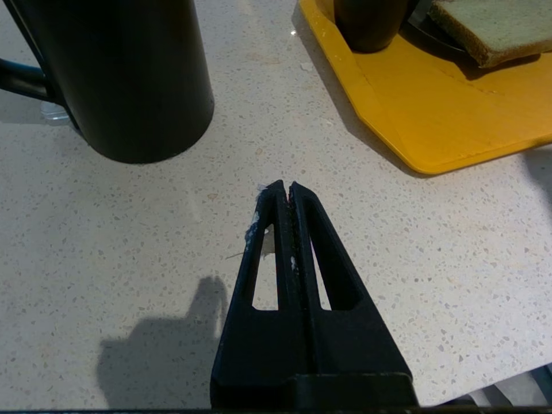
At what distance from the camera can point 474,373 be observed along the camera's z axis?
0.28m

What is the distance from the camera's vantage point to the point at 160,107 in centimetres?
28.8

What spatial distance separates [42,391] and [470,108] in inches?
18.08

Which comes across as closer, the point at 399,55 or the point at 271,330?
the point at 271,330

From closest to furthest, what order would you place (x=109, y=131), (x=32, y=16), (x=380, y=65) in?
(x=32, y=16) < (x=109, y=131) < (x=380, y=65)

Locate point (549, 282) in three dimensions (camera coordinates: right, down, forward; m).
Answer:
(0.226, 0.062, 0.316)

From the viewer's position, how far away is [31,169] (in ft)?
1.08

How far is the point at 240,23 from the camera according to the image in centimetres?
43.2

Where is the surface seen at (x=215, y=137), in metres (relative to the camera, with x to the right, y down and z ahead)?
(-0.060, -0.068, 0.358)

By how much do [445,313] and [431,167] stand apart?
0.13 metres

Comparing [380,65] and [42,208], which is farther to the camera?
[380,65]

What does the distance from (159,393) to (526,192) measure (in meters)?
0.36

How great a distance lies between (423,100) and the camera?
0.39 m

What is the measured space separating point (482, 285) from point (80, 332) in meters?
0.32

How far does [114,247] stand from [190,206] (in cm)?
7.3

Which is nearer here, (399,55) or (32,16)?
(32,16)

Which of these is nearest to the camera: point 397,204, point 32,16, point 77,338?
point 32,16

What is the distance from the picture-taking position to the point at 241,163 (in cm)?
34.6

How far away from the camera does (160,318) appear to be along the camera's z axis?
0.28 metres

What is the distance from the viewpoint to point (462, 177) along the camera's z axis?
0.36 metres

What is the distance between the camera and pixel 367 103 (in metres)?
0.35

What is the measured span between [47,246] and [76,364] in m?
0.10

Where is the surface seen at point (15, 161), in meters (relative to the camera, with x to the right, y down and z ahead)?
(-0.247, -0.044, 0.330)
